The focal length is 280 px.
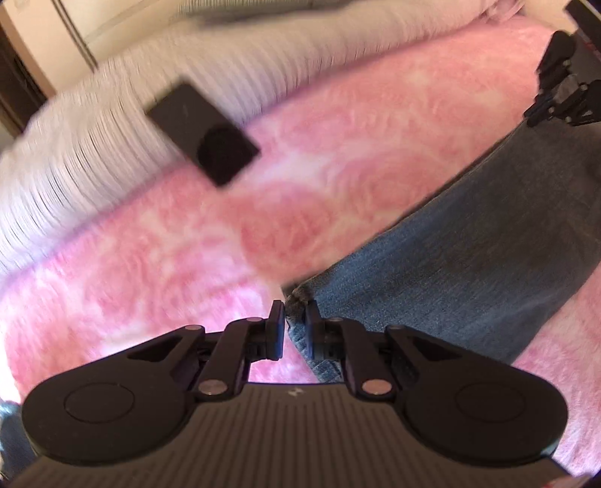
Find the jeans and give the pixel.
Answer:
[469, 262]

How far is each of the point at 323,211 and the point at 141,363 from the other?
0.223 m

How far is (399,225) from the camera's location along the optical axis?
0.740 ft

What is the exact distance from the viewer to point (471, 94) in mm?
324

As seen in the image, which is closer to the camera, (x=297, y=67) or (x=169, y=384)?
(x=169, y=384)

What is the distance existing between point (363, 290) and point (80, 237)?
39.8 cm

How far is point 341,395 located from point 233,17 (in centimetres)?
62.0

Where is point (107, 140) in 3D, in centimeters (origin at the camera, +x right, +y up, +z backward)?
(-24.2, 13.7, -26.9)

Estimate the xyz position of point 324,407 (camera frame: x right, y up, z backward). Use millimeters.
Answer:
(6, -36, -56)

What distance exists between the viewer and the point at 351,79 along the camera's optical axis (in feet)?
1.243

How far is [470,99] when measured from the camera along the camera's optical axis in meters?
0.318

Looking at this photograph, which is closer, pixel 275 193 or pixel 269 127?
pixel 275 193

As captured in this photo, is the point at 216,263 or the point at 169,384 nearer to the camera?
the point at 169,384

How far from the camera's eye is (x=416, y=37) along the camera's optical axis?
15.84 inches

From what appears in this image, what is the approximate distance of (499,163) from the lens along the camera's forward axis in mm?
229

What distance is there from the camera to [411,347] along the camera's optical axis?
8.0cm

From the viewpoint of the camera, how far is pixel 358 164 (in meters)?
0.287

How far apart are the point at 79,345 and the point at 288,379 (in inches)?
10.09
